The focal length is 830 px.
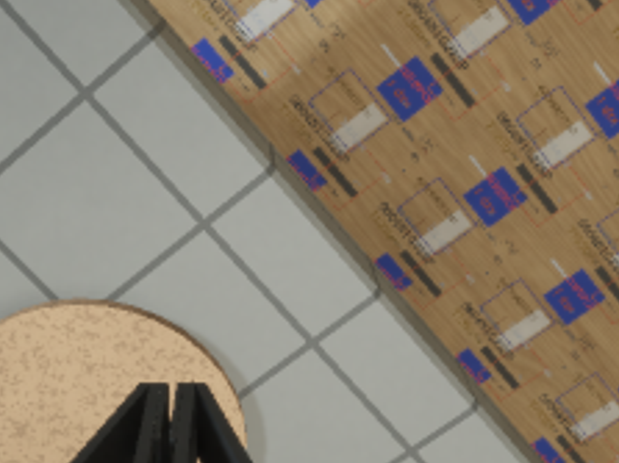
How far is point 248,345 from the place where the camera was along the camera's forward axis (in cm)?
23.1

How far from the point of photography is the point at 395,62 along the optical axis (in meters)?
1.087

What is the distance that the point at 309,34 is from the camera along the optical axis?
106.5 cm

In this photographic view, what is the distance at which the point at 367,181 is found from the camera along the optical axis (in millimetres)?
1141
